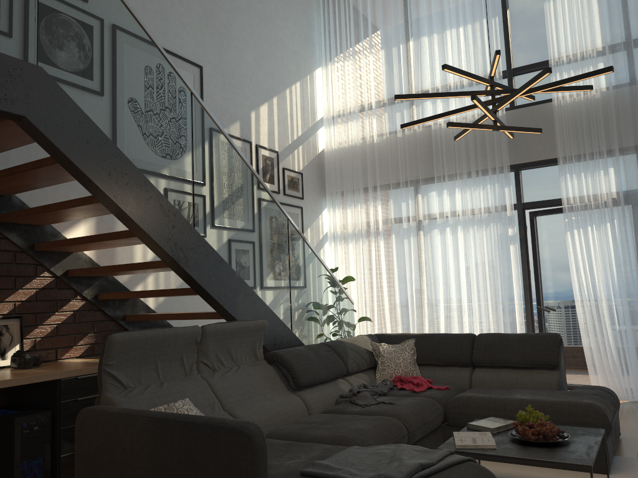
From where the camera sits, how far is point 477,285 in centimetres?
615

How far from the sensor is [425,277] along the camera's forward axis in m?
6.37

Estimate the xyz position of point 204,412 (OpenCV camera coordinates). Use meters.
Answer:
(-0.61, 0.93, 2.96)

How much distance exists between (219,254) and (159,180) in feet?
2.06

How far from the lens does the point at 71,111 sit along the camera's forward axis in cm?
276

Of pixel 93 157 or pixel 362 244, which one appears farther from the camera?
pixel 362 244

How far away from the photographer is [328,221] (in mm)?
7066

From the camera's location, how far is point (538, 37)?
619 cm

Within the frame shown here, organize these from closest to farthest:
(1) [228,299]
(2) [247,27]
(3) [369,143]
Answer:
(1) [228,299], (2) [247,27], (3) [369,143]

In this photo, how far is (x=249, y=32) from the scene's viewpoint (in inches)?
242

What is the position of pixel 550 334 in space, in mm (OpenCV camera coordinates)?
(1787, 738, 4266)

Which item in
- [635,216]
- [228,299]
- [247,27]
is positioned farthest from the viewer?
[247,27]

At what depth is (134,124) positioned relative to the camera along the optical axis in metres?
3.16

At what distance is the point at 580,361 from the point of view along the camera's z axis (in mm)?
5855

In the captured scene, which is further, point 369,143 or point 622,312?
point 369,143

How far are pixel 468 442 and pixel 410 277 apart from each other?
3.73 meters

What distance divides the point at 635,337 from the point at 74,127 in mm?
5101

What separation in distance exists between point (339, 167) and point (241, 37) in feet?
6.56

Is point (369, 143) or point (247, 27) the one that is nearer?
point (247, 27)

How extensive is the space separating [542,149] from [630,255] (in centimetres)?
142

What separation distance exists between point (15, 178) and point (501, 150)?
4.85 metres

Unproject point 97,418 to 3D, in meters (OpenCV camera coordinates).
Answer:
(-1.00, 0.81, 2.49)

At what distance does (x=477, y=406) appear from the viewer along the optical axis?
3.64m
